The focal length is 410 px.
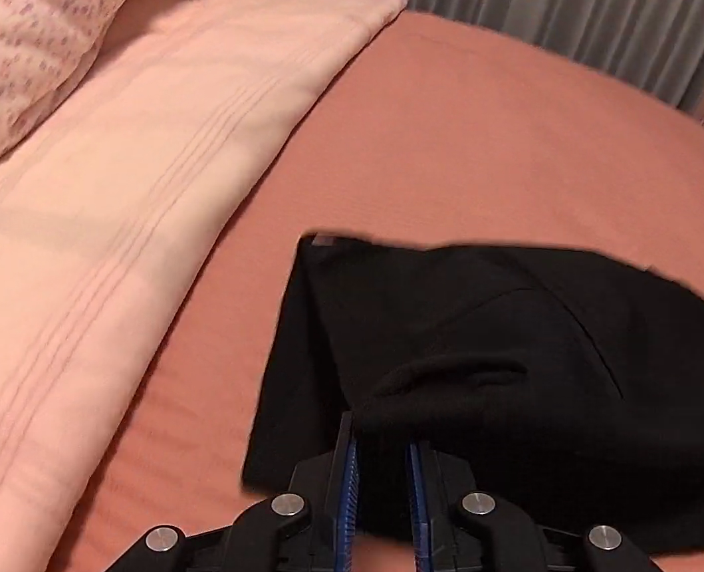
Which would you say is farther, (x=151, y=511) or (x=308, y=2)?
(x=308, y=2)

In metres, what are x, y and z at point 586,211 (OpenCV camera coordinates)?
(0.248, -0.085, 0.383)

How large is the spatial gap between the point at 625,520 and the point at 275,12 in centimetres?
76.4

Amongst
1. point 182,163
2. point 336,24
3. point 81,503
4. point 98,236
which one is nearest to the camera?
point 81,503

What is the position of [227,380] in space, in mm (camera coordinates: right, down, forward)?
(-69, 51, 215)

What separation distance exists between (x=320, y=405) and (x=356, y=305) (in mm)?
60

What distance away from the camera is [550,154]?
0.46 metres

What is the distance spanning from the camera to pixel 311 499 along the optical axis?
2.91 inches

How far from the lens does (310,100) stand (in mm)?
408

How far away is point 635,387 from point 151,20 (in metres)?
0.76

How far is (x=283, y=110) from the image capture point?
1.174 feet

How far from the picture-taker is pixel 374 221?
31.7 centimetres

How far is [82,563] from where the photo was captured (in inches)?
5.26

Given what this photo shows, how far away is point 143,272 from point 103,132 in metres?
0.18

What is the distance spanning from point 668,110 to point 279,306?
125.8 cm

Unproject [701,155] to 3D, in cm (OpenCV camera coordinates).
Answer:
(82.6, -34.4, 68.3)

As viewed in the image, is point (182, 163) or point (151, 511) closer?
point (151, 511)

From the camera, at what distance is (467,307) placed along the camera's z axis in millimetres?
216

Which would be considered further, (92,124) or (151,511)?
(92,124)

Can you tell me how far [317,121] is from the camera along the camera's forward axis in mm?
416

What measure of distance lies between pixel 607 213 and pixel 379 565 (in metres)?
0.42

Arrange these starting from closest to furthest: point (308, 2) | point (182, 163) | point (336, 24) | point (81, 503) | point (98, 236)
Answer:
point (81, 503)
point (98, 236)
point (182, 163)
point (336, 24)
point (308, 2)

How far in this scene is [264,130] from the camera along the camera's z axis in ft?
1.08
